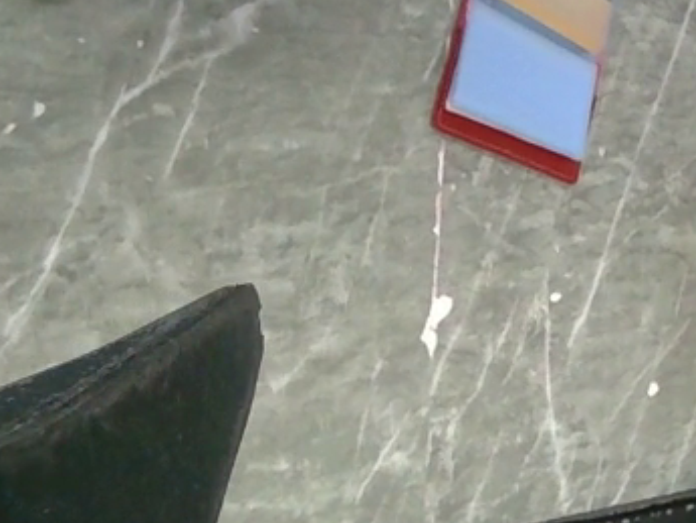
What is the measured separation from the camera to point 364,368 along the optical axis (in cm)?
45.6

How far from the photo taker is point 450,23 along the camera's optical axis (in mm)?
465

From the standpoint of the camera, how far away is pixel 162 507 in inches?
4.79

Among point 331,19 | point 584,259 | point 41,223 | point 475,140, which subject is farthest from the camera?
point 584,259

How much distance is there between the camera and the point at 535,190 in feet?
1.634

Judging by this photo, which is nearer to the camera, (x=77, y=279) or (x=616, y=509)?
(x=77, y=279)

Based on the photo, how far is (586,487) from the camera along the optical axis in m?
0.529

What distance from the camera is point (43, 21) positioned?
0.382 metres

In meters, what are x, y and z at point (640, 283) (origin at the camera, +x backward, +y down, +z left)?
(-0.539, 0.015, -0.187)

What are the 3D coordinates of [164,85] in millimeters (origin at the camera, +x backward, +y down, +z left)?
(-404, -77, 78)

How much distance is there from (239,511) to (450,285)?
152 mm

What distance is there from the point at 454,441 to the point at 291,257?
0.140 metres

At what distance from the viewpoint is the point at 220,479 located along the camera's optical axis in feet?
0.468

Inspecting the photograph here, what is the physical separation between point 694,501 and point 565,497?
12.2 cm

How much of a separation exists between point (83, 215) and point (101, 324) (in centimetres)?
4.7

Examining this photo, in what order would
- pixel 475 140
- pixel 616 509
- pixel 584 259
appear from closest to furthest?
1. pixel 475 140
2. pixel 584 259
3. pixel 616 509

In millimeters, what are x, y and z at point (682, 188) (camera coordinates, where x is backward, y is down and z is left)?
(-552, -48, -223)

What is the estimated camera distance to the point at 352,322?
0.451 m

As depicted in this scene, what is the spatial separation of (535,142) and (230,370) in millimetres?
369

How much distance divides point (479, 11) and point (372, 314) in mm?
171

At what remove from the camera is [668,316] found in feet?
1.817

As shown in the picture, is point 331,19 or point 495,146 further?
point 495,146

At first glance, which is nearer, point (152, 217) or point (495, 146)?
point (152, 217)
